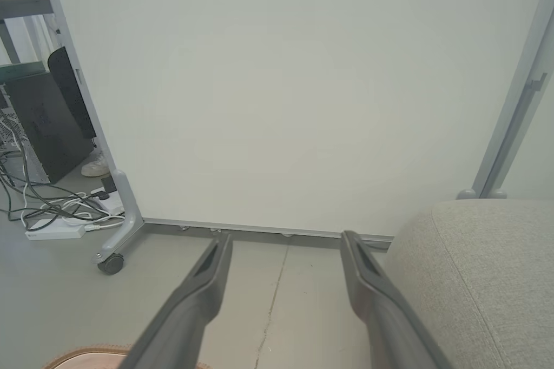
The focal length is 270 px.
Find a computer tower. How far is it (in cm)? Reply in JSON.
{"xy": [28, 99], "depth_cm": 108.9}
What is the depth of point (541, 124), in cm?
54.0
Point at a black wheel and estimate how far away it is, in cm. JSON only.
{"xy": [110, 265], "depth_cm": 71.0}
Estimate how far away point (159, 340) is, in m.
0.06
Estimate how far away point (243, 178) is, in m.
0.70
